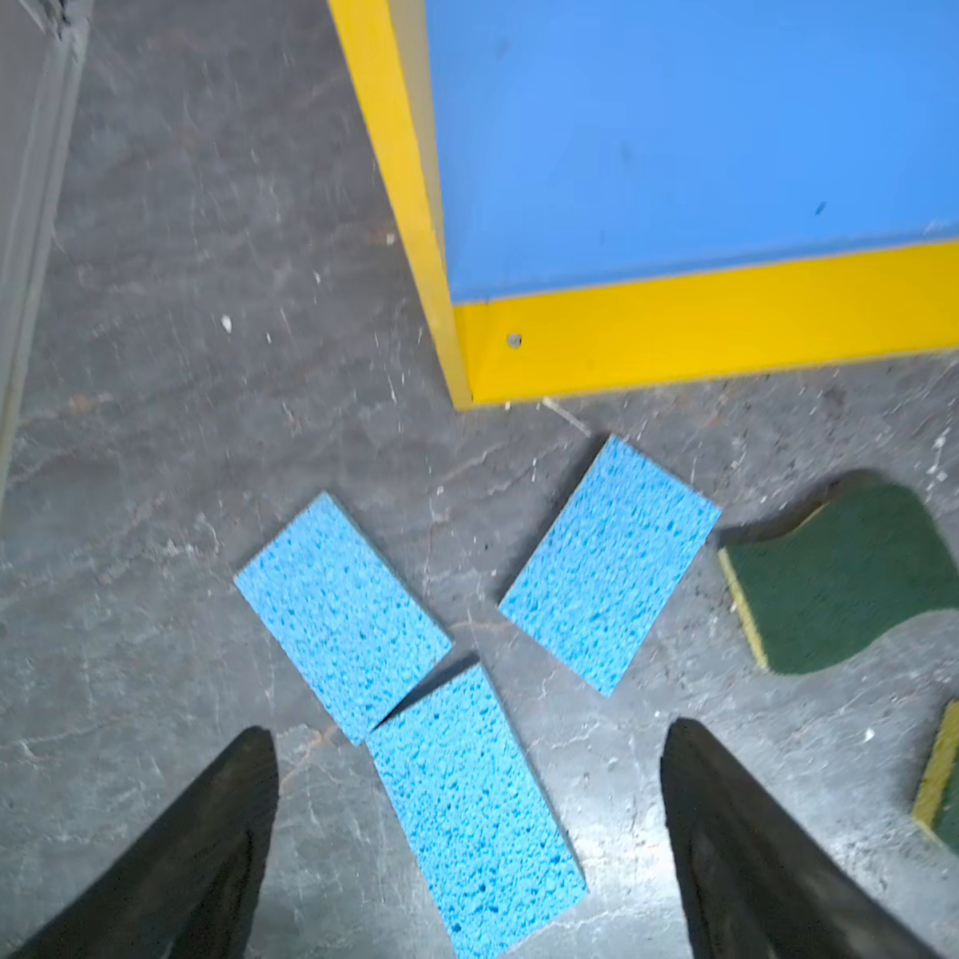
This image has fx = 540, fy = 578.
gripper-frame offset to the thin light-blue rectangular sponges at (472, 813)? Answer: right 0.1 inches; down 8.0 inches; forward 4.6 inches
